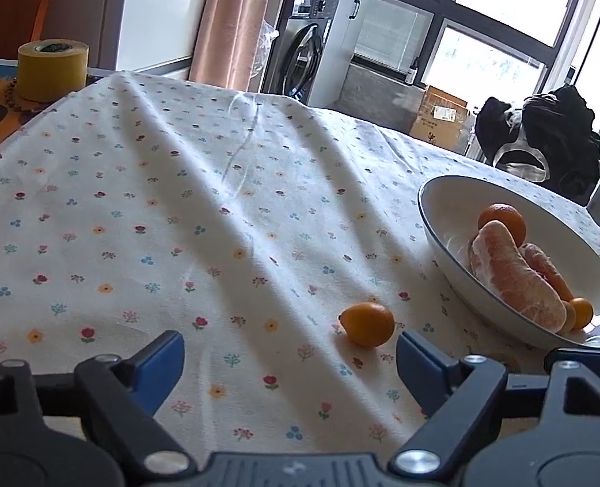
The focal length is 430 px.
| pixel (x=581, y=156) z-depth | 107 centimetres. |
| pixel (x=447, y=484) z-depth | 6 centimetres. |
| pixel (x=57, y=200) z-depth | 25 centimetres. |
